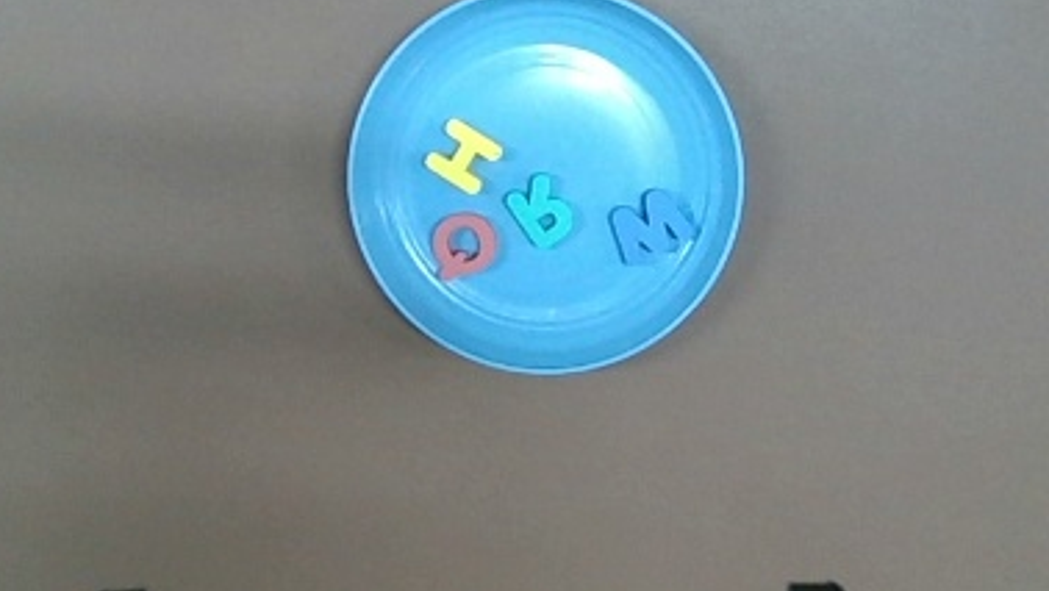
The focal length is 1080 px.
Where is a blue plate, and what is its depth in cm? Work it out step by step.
Position in the image: (548, 142)
Edges: (348, 178), (742, 178)
Size in pixels = 742 - 348 = 394 px
Real size ~ 19.8 cm
Distance from the camera = focal length * real size / size in pixels = 1080 * 19.8 / 394 = 54.3 cm
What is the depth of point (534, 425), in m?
0.584
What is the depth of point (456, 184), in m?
0.555
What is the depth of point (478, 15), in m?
0.535
